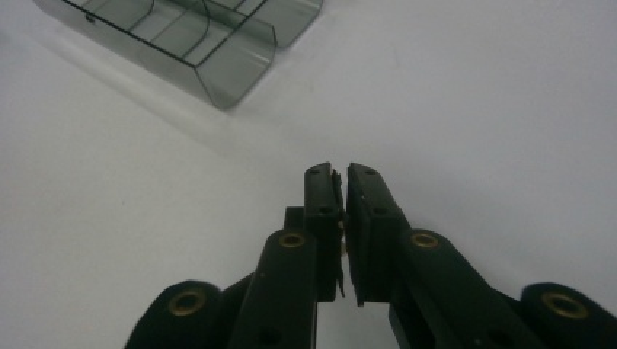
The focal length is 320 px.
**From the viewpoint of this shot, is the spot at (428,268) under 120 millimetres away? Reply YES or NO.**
YES

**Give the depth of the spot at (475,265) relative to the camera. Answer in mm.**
153

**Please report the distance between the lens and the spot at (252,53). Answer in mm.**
192

